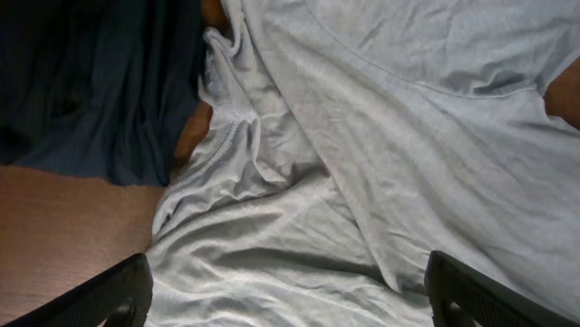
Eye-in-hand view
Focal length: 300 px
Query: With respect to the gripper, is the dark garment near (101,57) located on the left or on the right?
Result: Left, judging by the image.
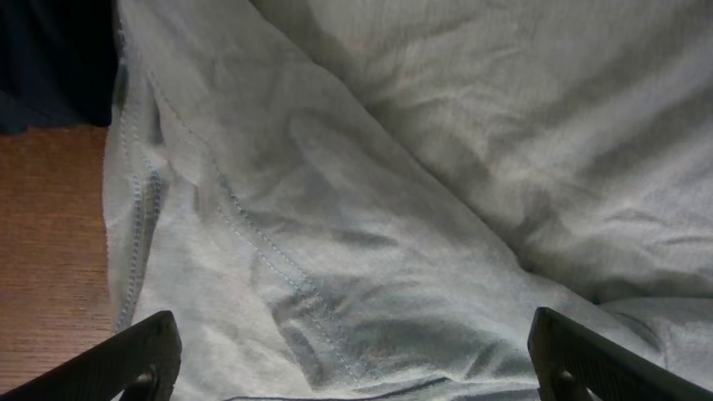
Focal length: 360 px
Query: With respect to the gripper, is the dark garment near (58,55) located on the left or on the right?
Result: Left, judging by the image.
